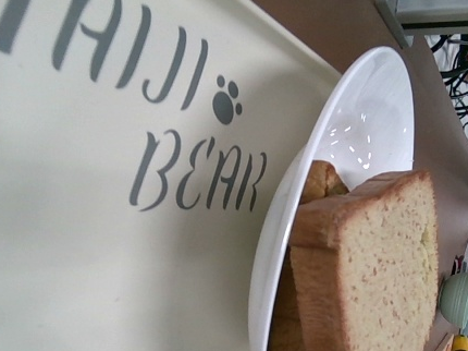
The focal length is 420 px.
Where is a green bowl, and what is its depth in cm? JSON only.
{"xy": [457, 294], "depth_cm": 87.3}
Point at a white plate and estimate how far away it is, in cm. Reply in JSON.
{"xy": [362, 132], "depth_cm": 24.2}
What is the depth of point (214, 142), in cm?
18.0
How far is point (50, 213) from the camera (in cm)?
12.2
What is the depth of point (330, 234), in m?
0.15
